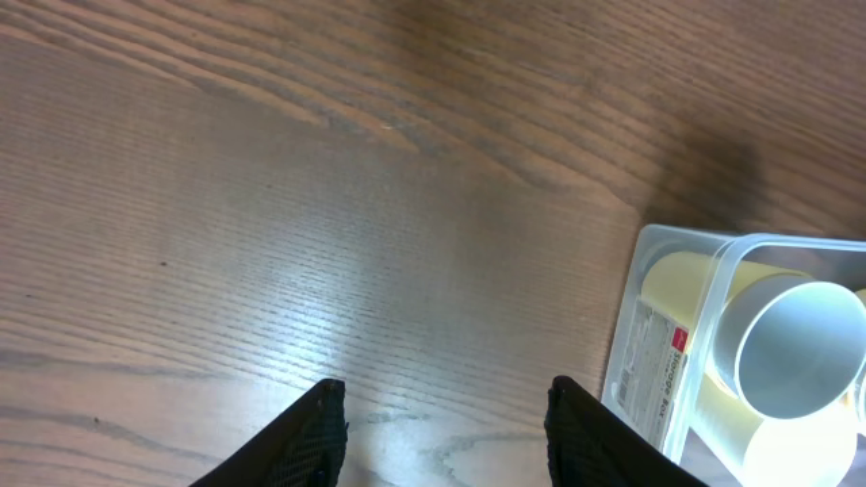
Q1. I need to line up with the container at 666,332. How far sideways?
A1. 13.4 cm right

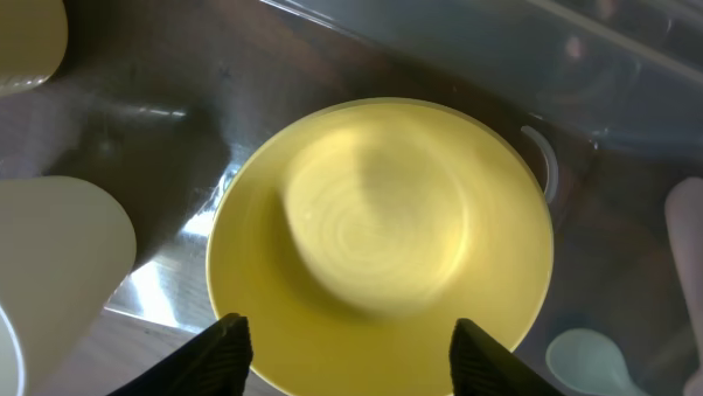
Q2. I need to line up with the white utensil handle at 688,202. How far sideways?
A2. 16.4 cm right

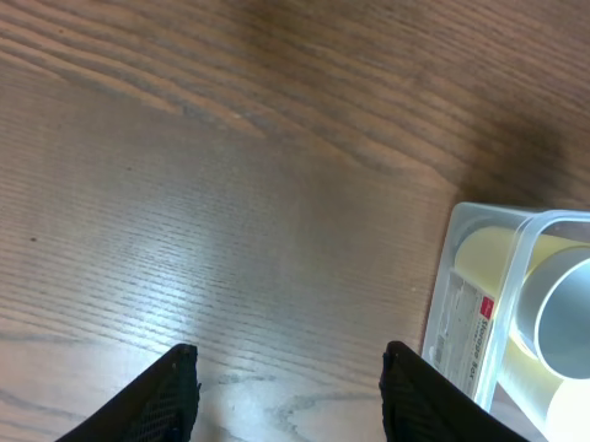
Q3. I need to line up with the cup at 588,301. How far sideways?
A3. 18.8 cm right

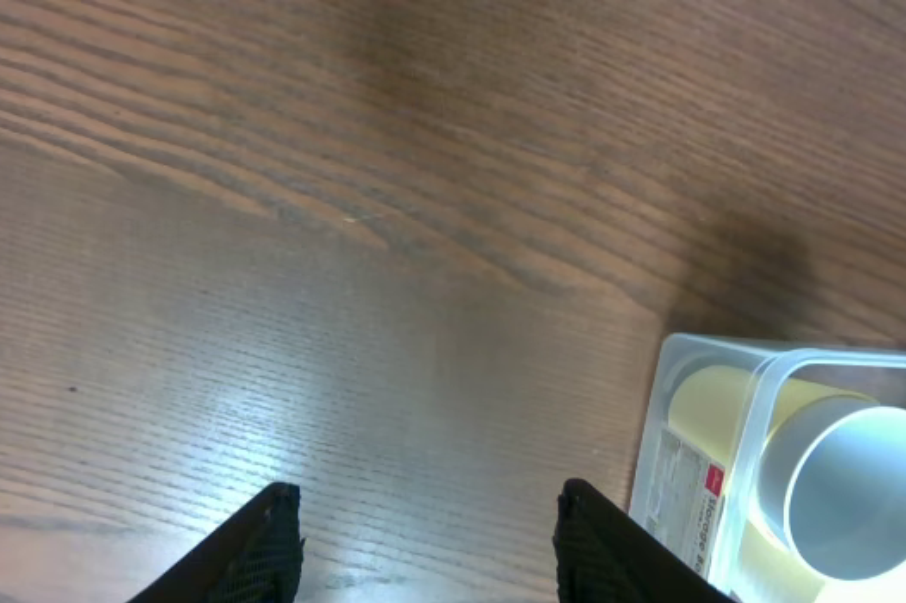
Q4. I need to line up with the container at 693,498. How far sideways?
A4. 13.1 cm right

